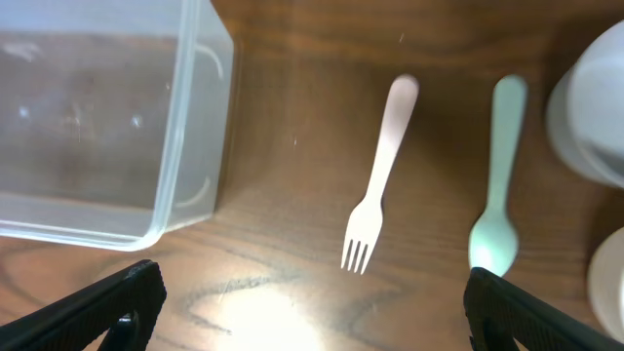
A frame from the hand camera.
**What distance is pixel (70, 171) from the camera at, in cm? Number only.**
29.0

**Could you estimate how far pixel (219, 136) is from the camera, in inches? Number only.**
10.7

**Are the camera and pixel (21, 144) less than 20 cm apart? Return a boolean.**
False

